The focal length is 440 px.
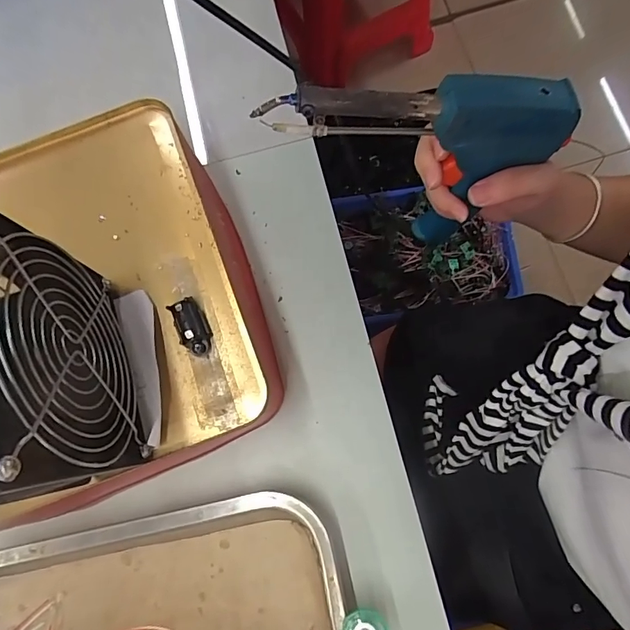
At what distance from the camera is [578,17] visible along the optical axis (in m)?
1.425

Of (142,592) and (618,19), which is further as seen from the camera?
(618,19)

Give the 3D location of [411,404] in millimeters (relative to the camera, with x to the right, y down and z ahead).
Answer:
(102, 94, 458)

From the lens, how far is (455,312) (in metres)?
0.521

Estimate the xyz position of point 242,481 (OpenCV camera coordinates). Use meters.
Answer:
(-0.051, 0.118, 0.309)

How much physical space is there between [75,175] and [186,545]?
0.265 meters

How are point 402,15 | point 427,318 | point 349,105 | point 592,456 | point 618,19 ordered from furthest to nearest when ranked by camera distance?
1. point 618,19
2. point 402,15
3. point 427,318
4. point 592,456
5. point 349,105

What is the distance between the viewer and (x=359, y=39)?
44.28 inches

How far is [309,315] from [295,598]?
0.630ft

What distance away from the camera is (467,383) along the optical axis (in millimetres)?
455

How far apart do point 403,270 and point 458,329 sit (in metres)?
0.329

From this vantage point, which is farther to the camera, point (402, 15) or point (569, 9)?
point (569, 9)

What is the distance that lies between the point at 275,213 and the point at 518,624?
0.456m

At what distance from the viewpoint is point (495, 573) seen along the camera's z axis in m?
0.412

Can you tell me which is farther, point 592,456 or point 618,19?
point 618,19

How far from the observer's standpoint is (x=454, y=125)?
0.791 ft

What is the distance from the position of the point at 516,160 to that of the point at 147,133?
24.7cm

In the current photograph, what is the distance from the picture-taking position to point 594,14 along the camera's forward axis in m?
1.458

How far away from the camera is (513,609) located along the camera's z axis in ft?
1.365

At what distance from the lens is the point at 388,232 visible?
2.697 ft

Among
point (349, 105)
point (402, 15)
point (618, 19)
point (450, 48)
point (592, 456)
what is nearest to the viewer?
point (349, 105)

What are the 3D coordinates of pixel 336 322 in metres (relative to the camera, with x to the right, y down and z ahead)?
(0.016, 0.006, 0.333)

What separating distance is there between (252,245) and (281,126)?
12.0 cm
